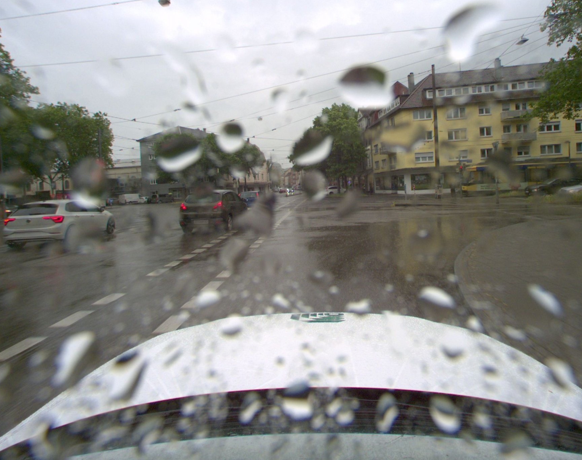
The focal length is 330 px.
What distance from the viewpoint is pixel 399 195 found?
138 feet

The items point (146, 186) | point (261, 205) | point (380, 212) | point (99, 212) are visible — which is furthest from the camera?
point (146, 186)

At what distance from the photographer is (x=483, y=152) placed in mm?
43231

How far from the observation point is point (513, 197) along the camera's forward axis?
85.5 feet

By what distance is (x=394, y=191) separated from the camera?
156 ft

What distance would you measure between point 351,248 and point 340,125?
4126 centimetres

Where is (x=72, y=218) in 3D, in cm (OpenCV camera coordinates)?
(-691, -43, 1087)

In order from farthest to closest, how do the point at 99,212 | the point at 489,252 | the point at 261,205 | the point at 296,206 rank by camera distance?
the point at 296,206
the point at 261,205
the point at 99,212
the point at 489,252

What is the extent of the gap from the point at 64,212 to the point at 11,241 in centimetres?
143

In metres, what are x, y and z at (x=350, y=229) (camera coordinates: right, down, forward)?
(2.22, -0.05, 11.97)

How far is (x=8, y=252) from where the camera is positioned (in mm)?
9760

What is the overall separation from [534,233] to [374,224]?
536 cm

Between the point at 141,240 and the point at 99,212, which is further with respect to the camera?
the point at 99,212

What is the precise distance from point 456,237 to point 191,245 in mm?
8454

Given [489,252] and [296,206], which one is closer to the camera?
[489,252]

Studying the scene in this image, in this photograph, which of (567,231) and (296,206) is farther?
(296,206)

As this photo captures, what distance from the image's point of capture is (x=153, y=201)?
68805 millimetres

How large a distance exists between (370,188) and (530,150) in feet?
89.3

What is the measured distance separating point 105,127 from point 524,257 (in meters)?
71.5

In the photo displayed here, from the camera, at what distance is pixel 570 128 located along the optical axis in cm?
3616

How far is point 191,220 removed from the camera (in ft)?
37.8

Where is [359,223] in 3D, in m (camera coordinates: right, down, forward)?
(2.89, -0.28, 13.38)

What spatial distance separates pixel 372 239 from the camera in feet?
31.1
